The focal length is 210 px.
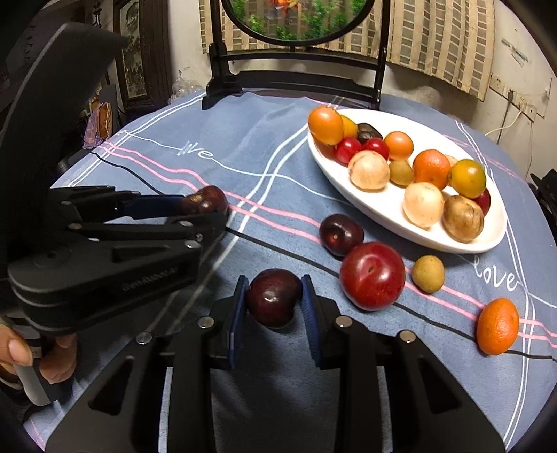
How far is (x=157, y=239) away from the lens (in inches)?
3.46

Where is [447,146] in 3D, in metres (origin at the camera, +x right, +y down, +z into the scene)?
(0.255, -0.120, 0.225)

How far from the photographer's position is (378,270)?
10.4 centimetres

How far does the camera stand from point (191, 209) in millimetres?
152

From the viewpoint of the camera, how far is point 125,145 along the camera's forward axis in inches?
11.05

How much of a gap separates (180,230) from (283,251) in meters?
0.077

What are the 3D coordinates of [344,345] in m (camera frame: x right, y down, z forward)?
(0.025, 0.043, 0.067)

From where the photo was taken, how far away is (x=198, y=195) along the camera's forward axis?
0.517 feet

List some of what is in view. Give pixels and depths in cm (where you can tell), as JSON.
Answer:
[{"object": "small yellow-green fruit", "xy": [428, 274], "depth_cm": 11.7}, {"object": "white oval dish", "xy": [382, 213], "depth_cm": 12.9}, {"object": "table", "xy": [243, 146], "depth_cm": 24.8}, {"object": "orange", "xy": [497, 326]}, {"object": "large red plum", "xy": [372, 275], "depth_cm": 10.4}, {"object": "dark wooden stand", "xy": [295, 84], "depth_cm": 35.9}]

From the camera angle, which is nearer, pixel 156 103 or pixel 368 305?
pixel 368 305

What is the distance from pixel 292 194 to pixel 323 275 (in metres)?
0.079

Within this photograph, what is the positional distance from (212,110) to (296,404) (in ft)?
1.424

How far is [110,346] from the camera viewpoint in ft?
0.328

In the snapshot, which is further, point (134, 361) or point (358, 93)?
point (358, 93)

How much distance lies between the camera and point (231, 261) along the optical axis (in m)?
0.152

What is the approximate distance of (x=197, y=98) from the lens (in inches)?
16.20

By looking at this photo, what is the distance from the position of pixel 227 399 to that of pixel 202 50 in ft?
5.048

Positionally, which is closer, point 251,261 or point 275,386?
point 275,386
